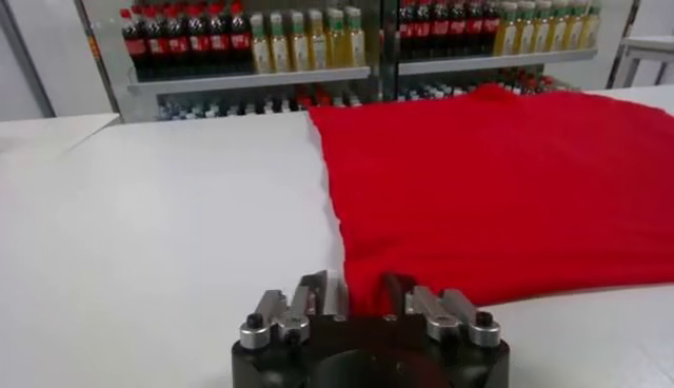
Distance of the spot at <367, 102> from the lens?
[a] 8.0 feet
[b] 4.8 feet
[b]

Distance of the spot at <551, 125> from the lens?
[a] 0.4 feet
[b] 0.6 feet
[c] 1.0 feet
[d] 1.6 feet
[d]

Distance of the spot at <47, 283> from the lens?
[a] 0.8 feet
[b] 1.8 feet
[a]

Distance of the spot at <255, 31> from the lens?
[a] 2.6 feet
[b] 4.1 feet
[b]

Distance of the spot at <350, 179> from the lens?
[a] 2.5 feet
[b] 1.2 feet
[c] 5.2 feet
[b]

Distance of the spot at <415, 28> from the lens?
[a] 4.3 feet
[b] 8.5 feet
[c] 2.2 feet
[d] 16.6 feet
[a]

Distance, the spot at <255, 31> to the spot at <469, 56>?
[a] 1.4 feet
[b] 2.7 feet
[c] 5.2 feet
[b]

